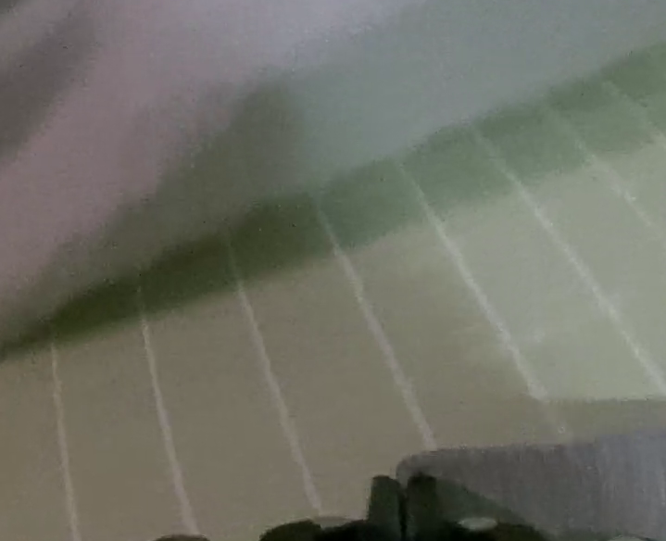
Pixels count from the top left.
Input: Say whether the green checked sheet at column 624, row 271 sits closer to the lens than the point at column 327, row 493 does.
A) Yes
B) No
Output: B) No
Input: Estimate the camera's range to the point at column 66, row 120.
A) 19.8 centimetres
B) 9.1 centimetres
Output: A) 19.8 centimetres
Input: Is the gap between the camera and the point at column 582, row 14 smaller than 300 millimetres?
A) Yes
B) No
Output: A) Yes
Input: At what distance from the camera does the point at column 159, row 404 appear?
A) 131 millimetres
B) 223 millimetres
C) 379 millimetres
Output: B) 223 millimetres
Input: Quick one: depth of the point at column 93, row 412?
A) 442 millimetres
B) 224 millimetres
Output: B) 224 millimetres
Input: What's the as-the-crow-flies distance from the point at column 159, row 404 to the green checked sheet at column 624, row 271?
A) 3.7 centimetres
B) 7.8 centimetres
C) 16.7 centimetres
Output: C) 16.7 centimetres
